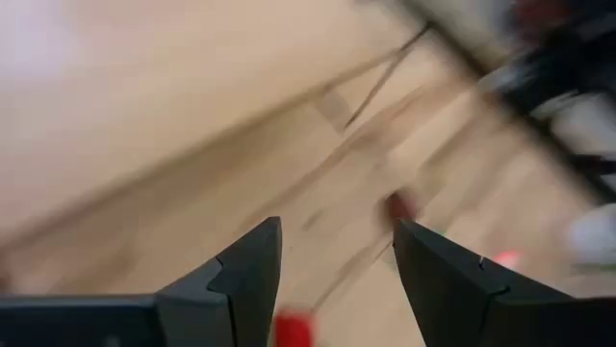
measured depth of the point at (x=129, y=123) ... 0.331 metres
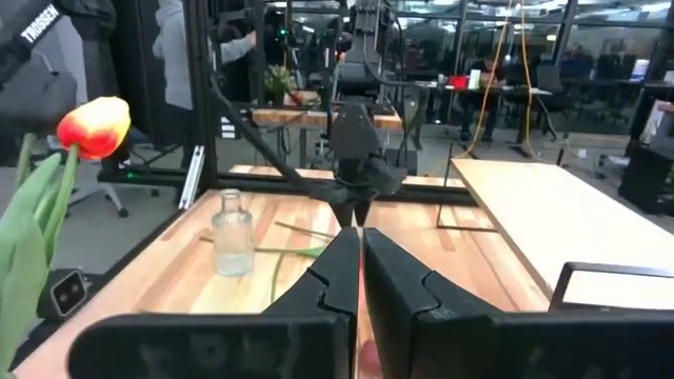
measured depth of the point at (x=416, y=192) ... 0.811 metres
